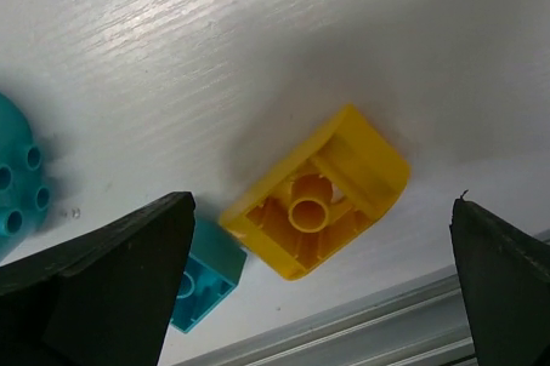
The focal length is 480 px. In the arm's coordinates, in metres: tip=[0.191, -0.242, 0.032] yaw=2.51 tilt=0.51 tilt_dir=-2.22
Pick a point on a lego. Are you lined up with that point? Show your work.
Lego: pixel (342, 179)
Going straight down, the gripper lands at: (319, 203)
Offset right in the picture ≈ 0.008 m
Offset up in the picture ≈ 0.008 m
Picture right, in the arm's axes = (cos(yaw), sin(yaw)) = (cos(2.51), sin(2.51)) = (-0.807, 0.590)
Picture up, in the arm's axes = (-sin(yaw), cos(yaw)) = (-0.590, -0.807)
Move = offset right × picture right + offset up × picture up = 0.008 × (-0.807, 0.590) + 0.008 × (-0.590, -0.807) = (-0.011, -0.002) m
Target = tip + move = (0.191, -0.242) + (-0.011, -0.002) = (0.180, -0.244) m
Length of the move = √((-0.011)² + (-0.002)²) = 0.011 m
Lined up (within 0.02 m)? 0.011 < 0.02, so yes
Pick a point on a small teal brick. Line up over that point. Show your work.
Small teal brick: pixel (215, 259)
Going straight down, the gripper lands at: (319, 203)
Offset right in the picture ≈ -0.037 m
Offset up in the picture ≈ -0.024 m
Picture right, in the arm's axes = (cos(yaw), sin(yaw)) = (cos(2.51), sin(2.51)) = (-0.807, 0.590)
Picture up, in the arm's axes = (-sin(yaw), cos(yaw)) = (-0.590, -0.807)
Move = offset right × picture right + offset up × picture up = -0.037 × (-0.807, 0.590) + (-0.024) × (-0.590, -0.807) = (0.044, -0.002) m
Target = tip + move = (0.191, -0.242) + (0.044, -0.002) = (0.235, -0.244) m
Length of the move = √(0.044² + (-0.002)²) = 0.044 m
Lined up before moving (within 0.02 m)? 0.044 ≥ 0.02, so no
